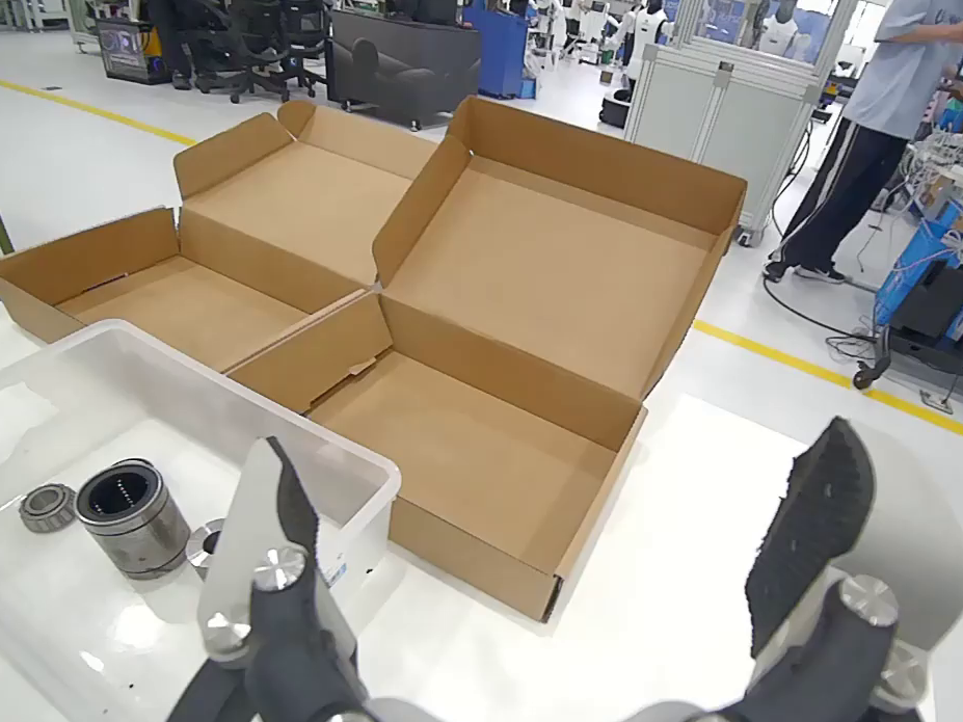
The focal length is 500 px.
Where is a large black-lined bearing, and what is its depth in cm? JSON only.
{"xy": [128, 510], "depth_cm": 30.4}
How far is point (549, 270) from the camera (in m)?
0.51
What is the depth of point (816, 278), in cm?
253.2
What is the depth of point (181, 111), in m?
2.62
